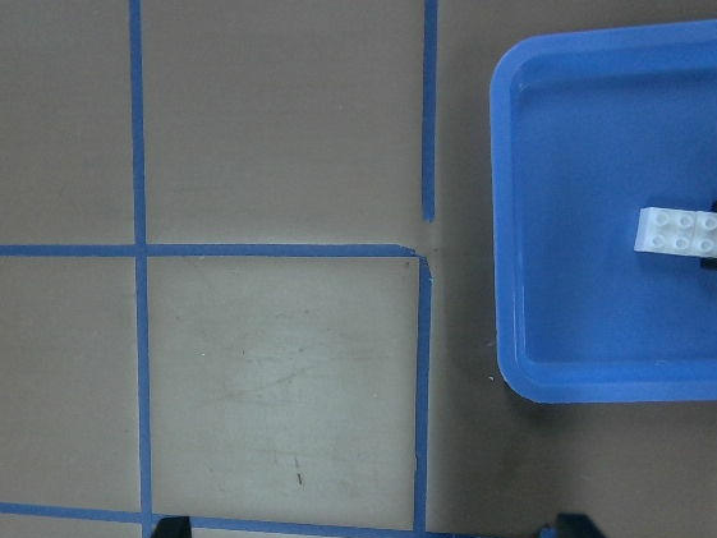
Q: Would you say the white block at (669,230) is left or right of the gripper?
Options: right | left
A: right
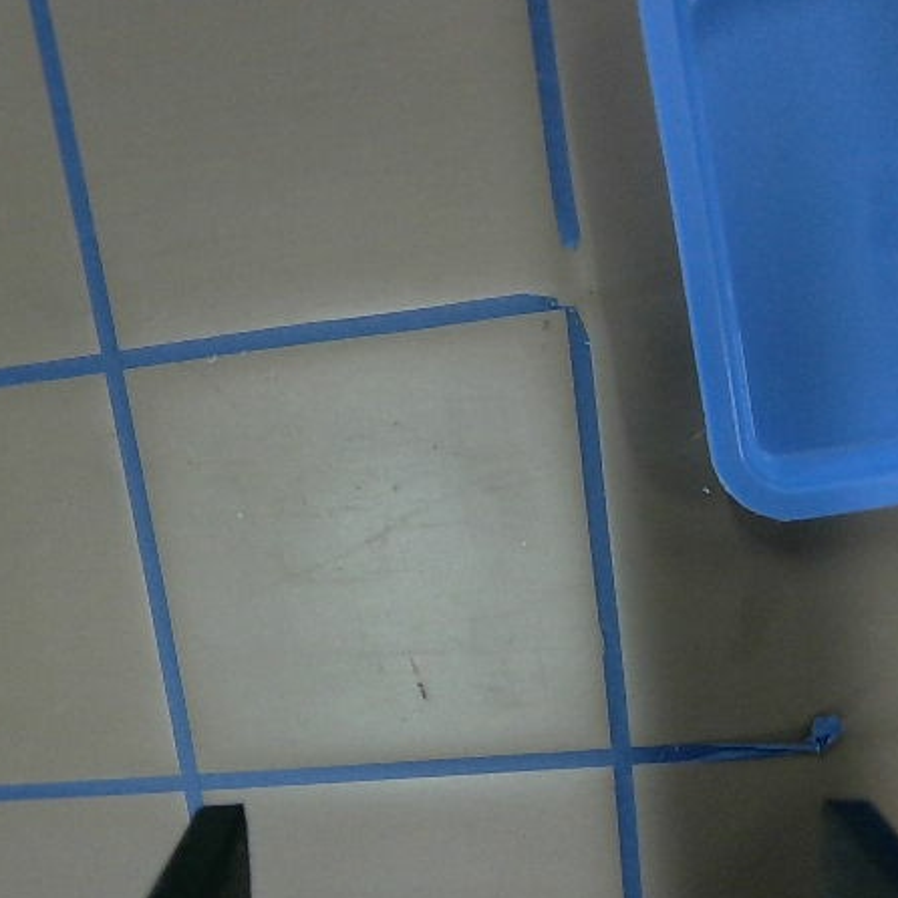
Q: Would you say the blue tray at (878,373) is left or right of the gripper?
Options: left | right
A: right
